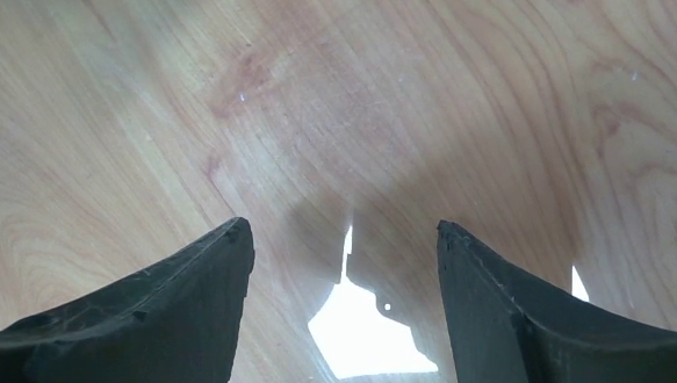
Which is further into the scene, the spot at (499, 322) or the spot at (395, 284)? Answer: the spot at (395, 284)
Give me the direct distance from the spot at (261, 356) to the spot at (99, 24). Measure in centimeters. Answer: 13.2 cm
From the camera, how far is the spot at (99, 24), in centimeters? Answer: 18.0 cm
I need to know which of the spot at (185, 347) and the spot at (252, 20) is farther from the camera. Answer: the spot at (252, 20)
